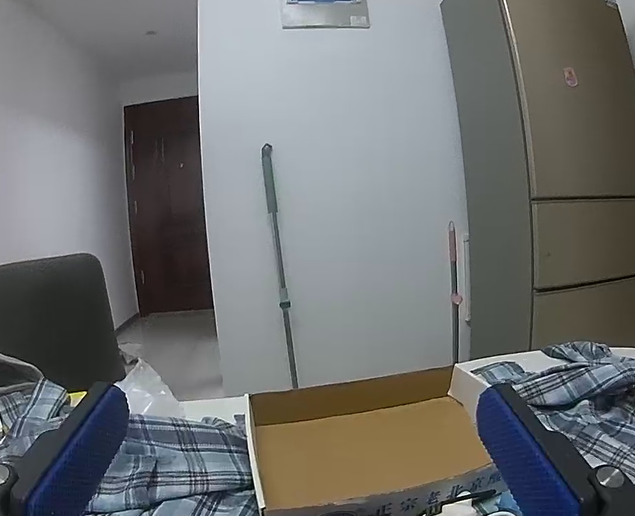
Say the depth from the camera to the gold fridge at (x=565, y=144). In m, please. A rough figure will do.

Approximately 1.01m.

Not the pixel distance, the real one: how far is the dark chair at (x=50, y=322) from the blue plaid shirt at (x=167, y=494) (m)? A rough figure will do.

Approximately 0.81m.

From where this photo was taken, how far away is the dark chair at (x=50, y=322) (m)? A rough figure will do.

Approximately 0.88m.

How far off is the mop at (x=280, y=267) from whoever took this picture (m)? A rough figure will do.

Approximately 1.46m.

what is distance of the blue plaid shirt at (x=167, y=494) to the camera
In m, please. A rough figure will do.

Approximately 0.28m.

